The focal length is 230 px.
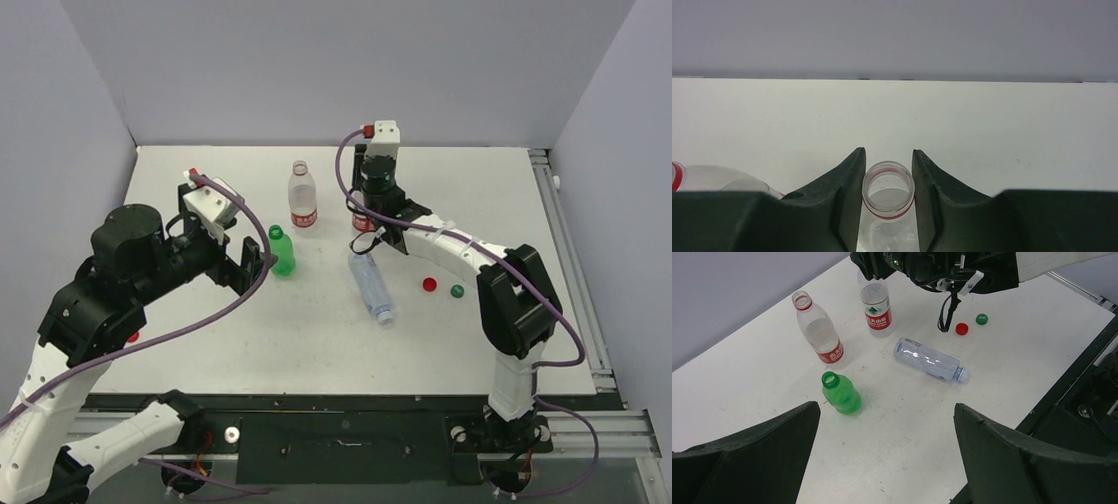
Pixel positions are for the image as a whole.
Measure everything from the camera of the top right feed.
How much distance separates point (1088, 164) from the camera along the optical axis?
14.18 inches

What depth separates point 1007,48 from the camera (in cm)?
39.1

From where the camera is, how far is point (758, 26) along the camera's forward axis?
372 mm

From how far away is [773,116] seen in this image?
42.3cm

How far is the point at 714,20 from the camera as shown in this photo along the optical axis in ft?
1.195

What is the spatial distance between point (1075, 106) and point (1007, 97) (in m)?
0.123

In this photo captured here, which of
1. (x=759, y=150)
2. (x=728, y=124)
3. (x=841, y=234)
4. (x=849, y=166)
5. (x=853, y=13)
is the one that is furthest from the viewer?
(x=728, y=124)

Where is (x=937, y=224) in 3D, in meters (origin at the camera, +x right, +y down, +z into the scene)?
(0.013, 0.029, 0.067)

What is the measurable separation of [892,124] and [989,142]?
167 millimetres

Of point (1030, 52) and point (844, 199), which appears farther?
point (1030, 52)

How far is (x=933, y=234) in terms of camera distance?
0.075 meters

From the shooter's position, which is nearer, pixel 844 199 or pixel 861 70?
pixel 844 199

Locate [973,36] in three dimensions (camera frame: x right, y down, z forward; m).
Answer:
(0.132, -0.147, 0.374)

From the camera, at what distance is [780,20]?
0.362 metres

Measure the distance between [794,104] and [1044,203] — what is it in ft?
1.504

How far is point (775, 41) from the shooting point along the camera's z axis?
0.398 meters

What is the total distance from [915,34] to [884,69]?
99mm

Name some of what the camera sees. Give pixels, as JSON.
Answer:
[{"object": "red-label bottle", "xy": [888, 197]}]
